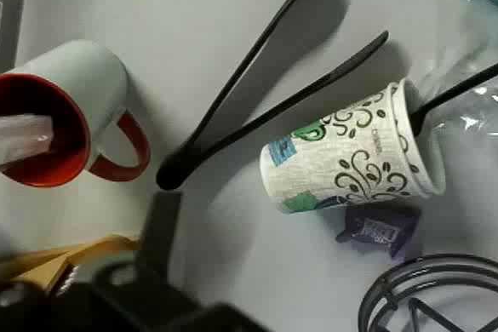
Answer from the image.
Can you estimate how wide the paper cup at column 343, row 162 actually is?
0.072 m
